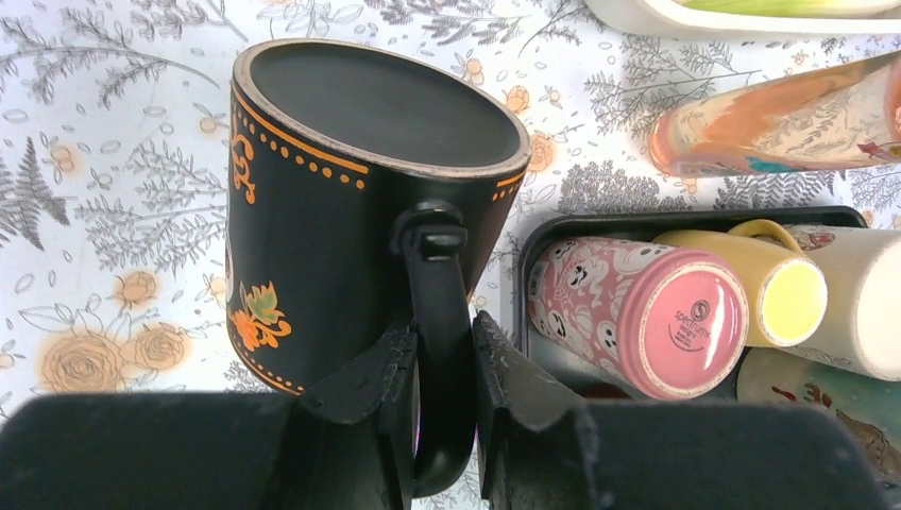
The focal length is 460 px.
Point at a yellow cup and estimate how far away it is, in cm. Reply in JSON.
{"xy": [781, 287], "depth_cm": 27.6}
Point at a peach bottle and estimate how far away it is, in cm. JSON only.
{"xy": [786, 117], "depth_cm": 24.6}
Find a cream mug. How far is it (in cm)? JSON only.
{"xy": [861, 308], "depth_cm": 28.8}
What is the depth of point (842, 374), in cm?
34.2
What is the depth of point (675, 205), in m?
0.373
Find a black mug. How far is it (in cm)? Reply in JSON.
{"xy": [319, 181], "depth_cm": 12.0}
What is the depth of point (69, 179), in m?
0.257
